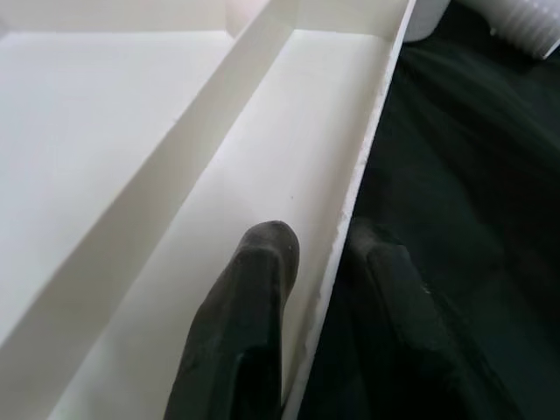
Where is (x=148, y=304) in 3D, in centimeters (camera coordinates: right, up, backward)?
(-5.0, -3.5, -12.9)

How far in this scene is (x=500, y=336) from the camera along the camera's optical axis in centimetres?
11.4

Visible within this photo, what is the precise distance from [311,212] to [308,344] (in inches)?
3.00

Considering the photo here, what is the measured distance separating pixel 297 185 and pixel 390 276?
0.297 ft

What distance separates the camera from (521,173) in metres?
0.152

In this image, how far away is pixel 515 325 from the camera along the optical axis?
11.7 centimetres

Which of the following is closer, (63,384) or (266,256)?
(266,256)

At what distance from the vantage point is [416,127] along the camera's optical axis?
166mm

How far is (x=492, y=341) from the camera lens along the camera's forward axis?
11.3cm

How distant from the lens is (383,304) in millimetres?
62

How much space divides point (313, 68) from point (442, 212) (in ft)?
0.348

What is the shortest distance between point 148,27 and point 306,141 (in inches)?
5.81

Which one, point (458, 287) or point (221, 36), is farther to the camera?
point (221, 36)

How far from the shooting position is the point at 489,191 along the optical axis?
14.7 centimetres

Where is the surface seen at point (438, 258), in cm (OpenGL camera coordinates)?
(5.6, -1.8, -12.8)

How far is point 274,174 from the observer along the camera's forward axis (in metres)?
0.158

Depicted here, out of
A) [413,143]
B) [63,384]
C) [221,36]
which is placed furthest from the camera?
[221,36]

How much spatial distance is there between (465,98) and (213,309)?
172 mm

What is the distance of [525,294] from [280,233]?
9.6cm

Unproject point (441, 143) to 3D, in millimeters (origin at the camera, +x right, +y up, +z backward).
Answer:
(72, 30, -160)

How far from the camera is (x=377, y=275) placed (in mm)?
66

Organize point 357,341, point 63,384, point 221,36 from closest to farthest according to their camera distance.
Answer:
point 357,341 < point 63,384 < point 221,36

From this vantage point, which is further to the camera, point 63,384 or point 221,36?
point 221,36
